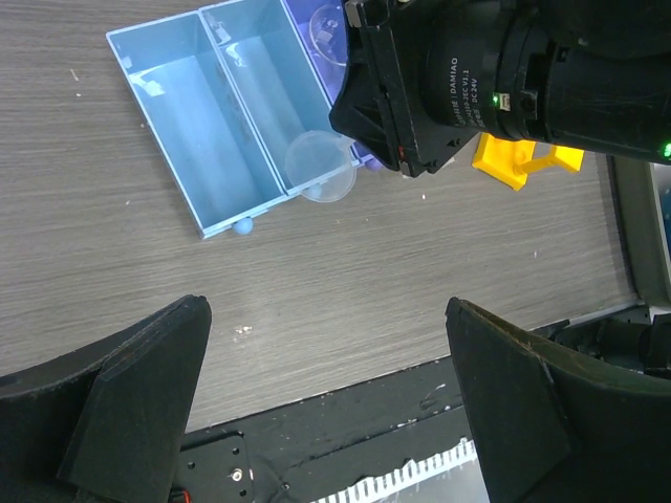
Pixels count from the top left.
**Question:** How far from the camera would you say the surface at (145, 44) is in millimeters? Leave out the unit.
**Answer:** 334

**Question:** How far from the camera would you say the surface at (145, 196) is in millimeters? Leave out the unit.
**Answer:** 373

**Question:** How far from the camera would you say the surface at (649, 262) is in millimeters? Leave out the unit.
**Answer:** 579

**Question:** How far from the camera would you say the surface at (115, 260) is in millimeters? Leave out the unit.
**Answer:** 361

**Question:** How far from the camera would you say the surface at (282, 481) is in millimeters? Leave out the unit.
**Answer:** 404

